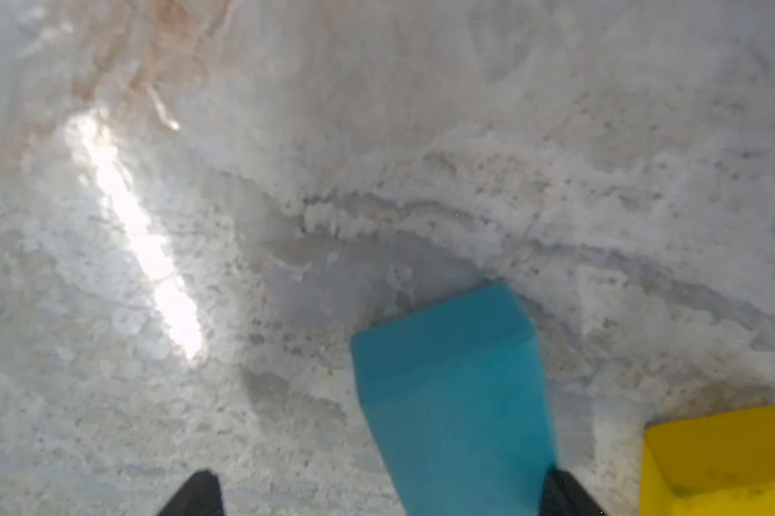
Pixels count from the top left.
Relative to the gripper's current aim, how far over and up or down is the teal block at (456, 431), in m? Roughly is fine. 0.01 m right, then 0.02 m up
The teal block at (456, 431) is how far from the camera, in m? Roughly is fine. Approximately 0.08 m
